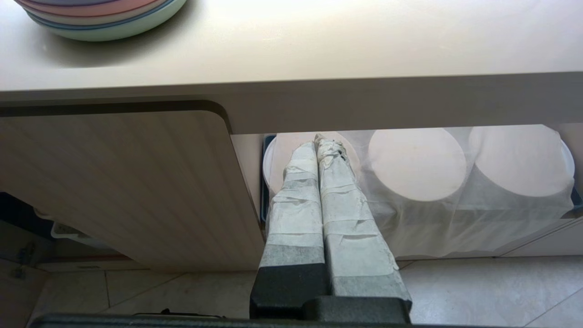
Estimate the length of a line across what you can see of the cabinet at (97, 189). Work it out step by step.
Real size ~ 40.9 cm
Endpoints: (7, 192), (246, 185)
Apparent size = sqrt((246 - 7)**2 + (192 - 185)**2) = 239 px
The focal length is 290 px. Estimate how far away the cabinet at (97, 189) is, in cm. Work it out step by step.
Distance from the camera = focal length * real size / apparent size = 290 * 40.9 / 239 = 49.6 cm
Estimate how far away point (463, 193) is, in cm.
70.4
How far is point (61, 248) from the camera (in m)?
1.035
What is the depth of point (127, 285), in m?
1.047
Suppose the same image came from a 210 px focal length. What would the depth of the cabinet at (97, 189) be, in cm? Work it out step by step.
Distance from the camera = focal length * real size / apparent size = 210 * 40.9 / 239 = 35.9 cm
